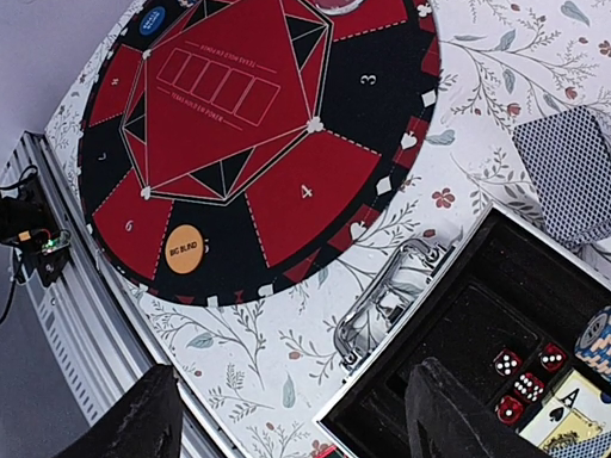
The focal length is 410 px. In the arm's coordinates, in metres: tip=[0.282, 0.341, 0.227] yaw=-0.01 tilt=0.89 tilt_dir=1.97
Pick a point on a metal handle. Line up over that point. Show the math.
Metal handle: at (370, 294)
Going straight down, the gripper lands at: (416, 336)
Offset right in the picture ≈ -0.035 m
Offset up in the picture ≈ 0.034 m
Picture right, in the arm's axes = (cos(yaw), sin(yaw)) = (cos(-0.01), sin(-0.01)) = (1.000, -0.010)
Picture up, in the arm's axes = (-sin(yaw), cos(yaw)) = (0.010, 1.000)
Move = offset right × picture right + offset up × picture up = -0.035 × (1.000, -0.010) + 0.034 × (0.010, 1.000) = (-0.035, 0.034) m
Goal = tip + move = (0.282, 0.341) + (-0.035, 0.034) = (0.247, 0.375) m
Length of the move = √((-0.035)² + 0.034²) = 0.049 m
Already lined up (within 0.02 m)? 0.049 ≥ 0.02, so no
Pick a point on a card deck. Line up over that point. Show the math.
Card deck: at (571, 175)
Going straight down, the gripper lands at: (416, 336)
Offset right in the picture ≈ 0.124 m
Offset up in the picture ≈ 0.094 m
Picture right, in the arm's axes = (cos(yaw), sin(yaw)) = (cos(-0.01), sin(-0.01)) = (1.000, -0.010)
Picture up, in the arm's axes = (-sin(yaw), cos(yaw)) = (0.010, 1.000)
Move = offset right × picture right + offset up × picture up = 0.124 × (1.000, -0.010) + 0.094 × (0.010, 1.000) = (0.125, 0.093) m
Goal = tip + move = (0.282, 0.341) + (0.125, 0.093) = (0.407, 0.434) m
Length of the move = √(0.125² + 0.093²) = 0.156 m
Already lined up (within 0.02 m)? 0.156 ≥ 0.02, so no
